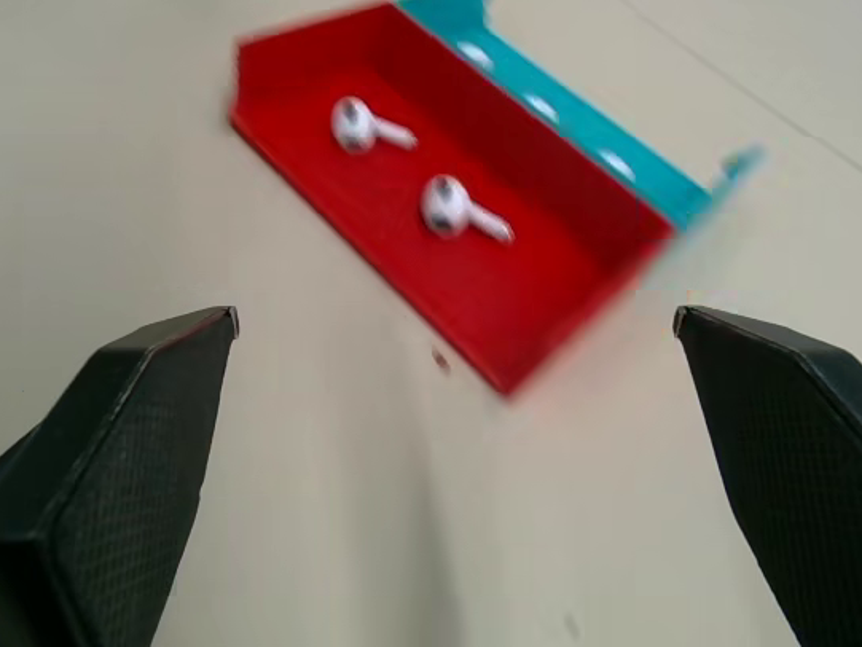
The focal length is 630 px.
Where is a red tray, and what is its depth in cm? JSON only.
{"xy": [504, 303], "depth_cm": 22.1}
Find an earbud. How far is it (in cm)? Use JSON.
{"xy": [356, 125], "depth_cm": 24.4}
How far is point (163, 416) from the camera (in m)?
0.07
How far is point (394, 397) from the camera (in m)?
0.19
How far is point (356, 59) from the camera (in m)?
0.27
